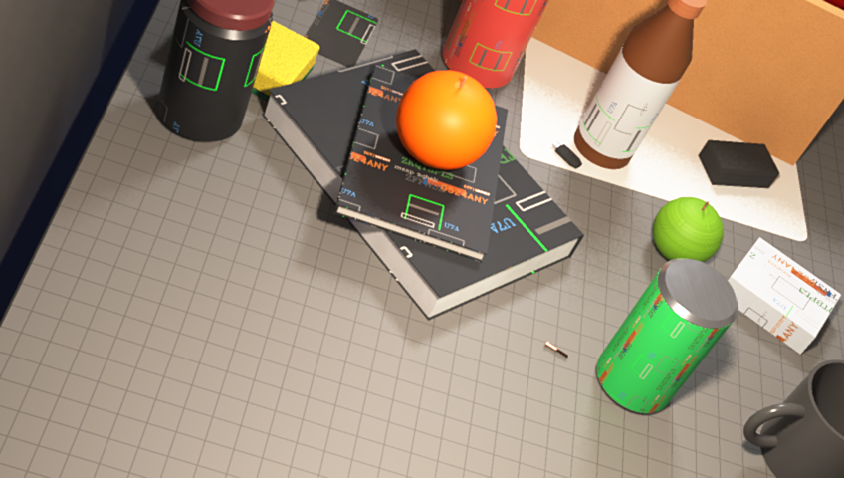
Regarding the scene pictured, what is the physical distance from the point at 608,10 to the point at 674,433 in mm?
449

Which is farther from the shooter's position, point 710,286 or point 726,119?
point 726,119

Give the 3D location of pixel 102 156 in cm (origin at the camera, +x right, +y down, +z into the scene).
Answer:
(-25.5, -6.5, 103.4)

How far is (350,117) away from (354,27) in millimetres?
163

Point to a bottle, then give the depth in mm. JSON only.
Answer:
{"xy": [638, 85], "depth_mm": 1148}

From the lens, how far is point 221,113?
41.40 inches

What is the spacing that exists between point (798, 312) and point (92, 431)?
611 mm

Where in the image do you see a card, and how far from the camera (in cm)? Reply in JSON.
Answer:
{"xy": [341, 32], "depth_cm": 123.0}

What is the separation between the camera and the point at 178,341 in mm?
940

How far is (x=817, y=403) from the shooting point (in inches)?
42.18

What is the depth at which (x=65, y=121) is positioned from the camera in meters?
1.066

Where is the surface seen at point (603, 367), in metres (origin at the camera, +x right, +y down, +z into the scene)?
(0.144, 0.102, 1.031)

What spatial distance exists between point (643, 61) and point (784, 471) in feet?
1.203

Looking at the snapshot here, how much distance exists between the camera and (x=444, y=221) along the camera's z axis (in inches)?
41.22

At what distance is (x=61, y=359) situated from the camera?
0.899 m

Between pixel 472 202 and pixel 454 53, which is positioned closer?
pixel 472 202

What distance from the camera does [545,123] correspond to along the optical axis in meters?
1.236

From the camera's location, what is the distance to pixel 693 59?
4.186 ft

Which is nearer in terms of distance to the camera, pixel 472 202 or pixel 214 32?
pixel 214 32
